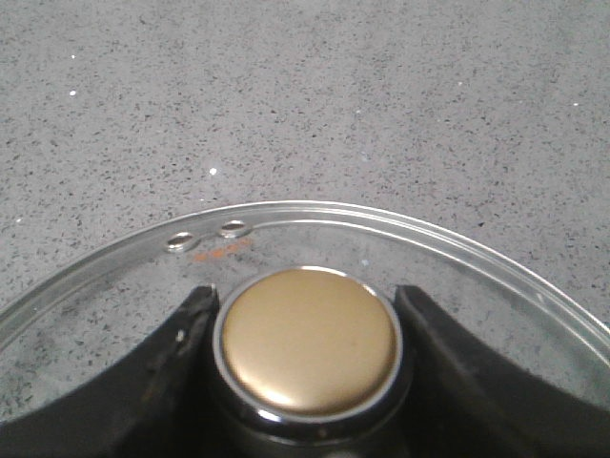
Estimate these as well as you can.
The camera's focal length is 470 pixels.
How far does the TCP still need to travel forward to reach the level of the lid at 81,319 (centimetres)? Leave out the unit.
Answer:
7.7
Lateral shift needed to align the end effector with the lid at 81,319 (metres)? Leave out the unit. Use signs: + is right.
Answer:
-0.094
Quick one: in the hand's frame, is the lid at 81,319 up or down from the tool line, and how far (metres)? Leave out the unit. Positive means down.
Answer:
0.043
